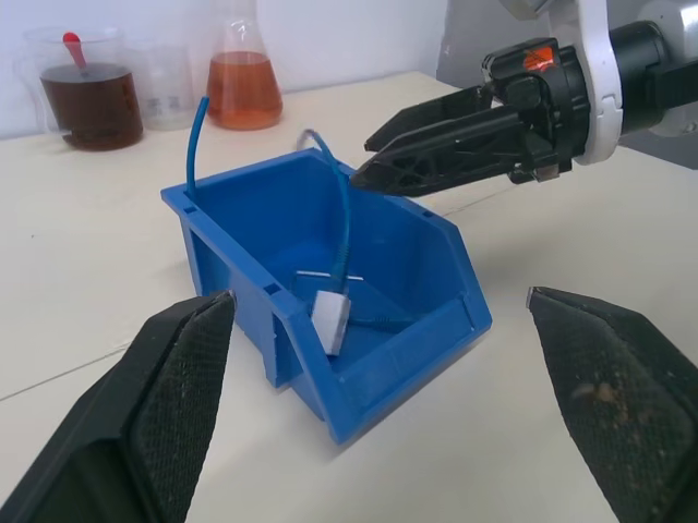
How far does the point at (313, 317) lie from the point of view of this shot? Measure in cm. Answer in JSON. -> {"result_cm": 26.4}
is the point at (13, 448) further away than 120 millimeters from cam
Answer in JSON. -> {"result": true}
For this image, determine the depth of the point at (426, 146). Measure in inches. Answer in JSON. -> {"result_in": 7.3}
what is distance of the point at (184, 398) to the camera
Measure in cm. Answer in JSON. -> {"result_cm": 7.2}
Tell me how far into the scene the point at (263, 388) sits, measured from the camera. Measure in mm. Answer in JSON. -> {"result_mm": 246}
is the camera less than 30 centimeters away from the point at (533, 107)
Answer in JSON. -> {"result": true}
